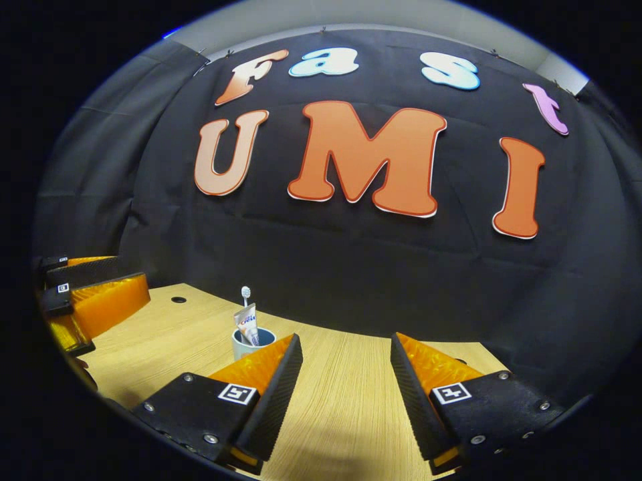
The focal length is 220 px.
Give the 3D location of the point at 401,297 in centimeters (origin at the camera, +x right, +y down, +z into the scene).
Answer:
(19.0, 15.5, 46.7)

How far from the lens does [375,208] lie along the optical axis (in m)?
0.454

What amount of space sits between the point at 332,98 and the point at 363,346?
0.738 meters

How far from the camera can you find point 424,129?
1.289 feet

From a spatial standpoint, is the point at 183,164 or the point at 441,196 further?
the point at 183,164

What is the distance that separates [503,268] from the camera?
0.373 m

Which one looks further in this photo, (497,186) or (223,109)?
(223,109)

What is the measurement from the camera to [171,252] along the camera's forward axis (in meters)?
0.680

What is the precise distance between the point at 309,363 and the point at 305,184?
0.475m

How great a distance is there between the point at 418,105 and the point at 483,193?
11.47 inches

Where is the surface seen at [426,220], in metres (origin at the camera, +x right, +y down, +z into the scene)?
(0.230, -0.051, 0.425)

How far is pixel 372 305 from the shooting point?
49.2cm

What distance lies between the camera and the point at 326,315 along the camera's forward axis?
20.97 inches

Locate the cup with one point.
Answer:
(243, 347)

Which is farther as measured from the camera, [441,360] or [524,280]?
[524,280]

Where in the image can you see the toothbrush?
[245, 294]

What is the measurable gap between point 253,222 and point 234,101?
0.470 meters

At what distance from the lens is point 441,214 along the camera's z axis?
0.414 meters

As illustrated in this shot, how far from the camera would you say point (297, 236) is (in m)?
0.517
